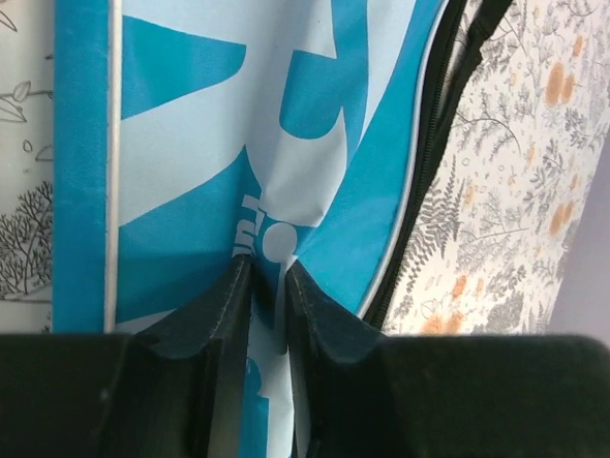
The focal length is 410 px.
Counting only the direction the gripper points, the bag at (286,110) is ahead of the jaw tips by 3.0 cm.
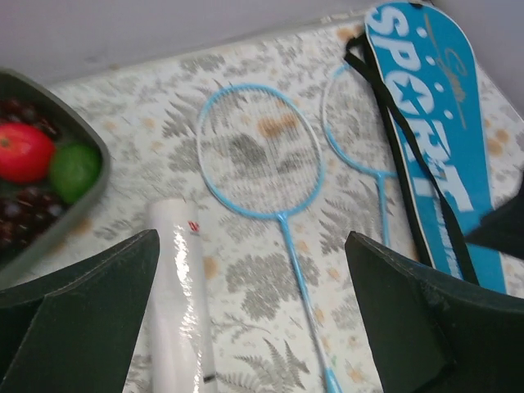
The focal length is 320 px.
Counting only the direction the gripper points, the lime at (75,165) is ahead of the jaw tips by 20.2 cm.
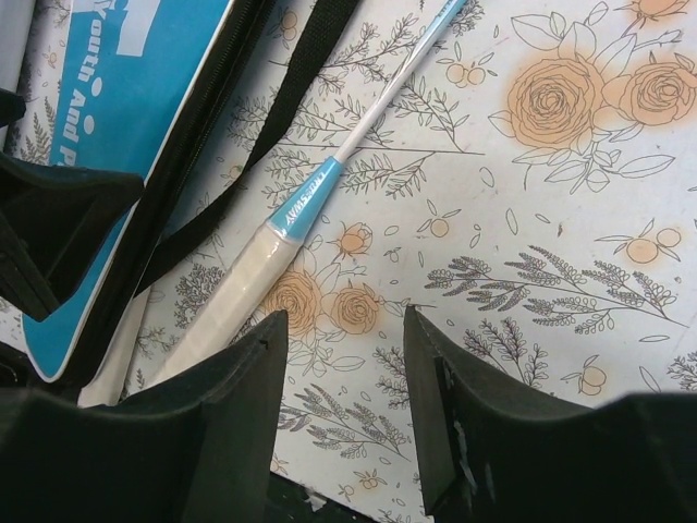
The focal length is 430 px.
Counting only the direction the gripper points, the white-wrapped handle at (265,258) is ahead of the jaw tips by 7.2 cm.
